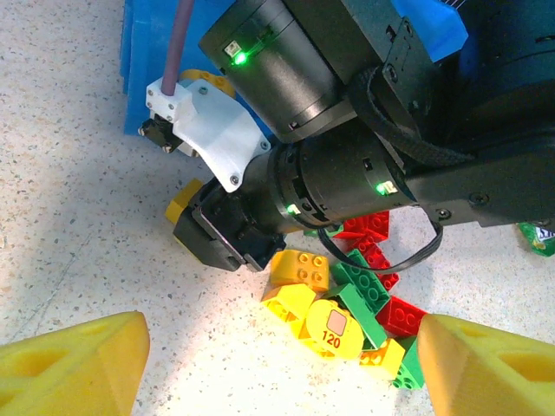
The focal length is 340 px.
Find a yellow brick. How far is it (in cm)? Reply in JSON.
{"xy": [382, 363], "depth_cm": 30.9}
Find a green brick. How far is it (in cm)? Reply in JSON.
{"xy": [348, 296], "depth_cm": 31.9}
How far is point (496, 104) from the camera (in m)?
0.106
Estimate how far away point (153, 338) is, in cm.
26.0
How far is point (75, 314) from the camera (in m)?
0.243
